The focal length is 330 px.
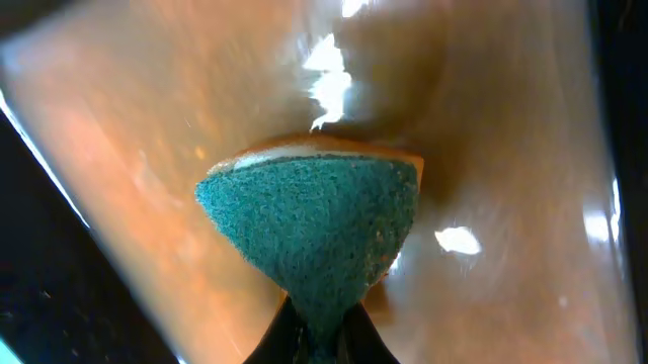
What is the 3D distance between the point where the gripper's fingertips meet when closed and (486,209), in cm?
5.7

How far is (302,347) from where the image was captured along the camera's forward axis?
72mm

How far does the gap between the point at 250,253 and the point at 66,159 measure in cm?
9.4

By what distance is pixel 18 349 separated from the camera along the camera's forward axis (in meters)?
0.10

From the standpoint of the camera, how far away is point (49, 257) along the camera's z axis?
0.379 feet

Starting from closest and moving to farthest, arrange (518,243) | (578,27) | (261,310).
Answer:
1. (578,27)
2. (518,243)
3. (261,310)

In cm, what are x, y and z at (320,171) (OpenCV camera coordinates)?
(0.0, -0.2, 6.9)

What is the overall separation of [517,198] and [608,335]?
60 mm

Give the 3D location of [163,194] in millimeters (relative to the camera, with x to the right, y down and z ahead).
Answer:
(-57, 5, 118)

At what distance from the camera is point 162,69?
101mm

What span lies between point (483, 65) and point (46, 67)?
13.6 cm

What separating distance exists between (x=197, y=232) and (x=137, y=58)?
0.201ft

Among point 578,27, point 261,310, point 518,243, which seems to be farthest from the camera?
point 261,310

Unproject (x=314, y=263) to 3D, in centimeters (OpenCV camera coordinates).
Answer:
(-0.1, 1.8, 7.1)

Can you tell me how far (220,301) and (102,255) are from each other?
0.05 metres

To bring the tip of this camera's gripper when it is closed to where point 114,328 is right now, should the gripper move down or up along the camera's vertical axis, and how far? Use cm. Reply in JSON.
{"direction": "down", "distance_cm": 2.3}

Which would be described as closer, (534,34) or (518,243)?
(534,34)

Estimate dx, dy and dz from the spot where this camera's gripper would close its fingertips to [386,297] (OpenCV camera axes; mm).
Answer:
(23, 7, 22)

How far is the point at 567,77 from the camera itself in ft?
0.27

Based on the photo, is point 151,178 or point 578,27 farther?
point 151,178

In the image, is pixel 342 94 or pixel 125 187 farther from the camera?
pixel 125 187

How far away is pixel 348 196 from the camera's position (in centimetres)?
7.0

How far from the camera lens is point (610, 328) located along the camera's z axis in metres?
0.11

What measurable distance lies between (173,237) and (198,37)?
72 mm

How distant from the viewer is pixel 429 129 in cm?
9.3

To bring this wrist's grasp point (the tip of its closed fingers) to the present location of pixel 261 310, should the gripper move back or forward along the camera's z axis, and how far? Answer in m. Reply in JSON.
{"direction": "forward", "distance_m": 0.034}

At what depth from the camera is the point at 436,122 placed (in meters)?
0.09
